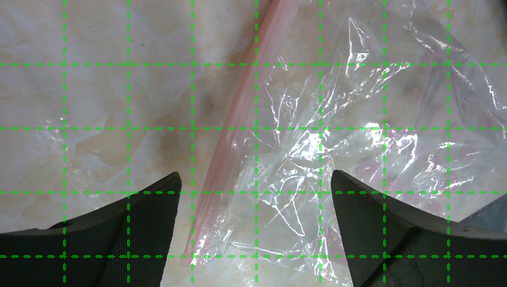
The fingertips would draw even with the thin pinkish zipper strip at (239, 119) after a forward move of 6 centimetres.
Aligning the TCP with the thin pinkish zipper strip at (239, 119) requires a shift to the left.
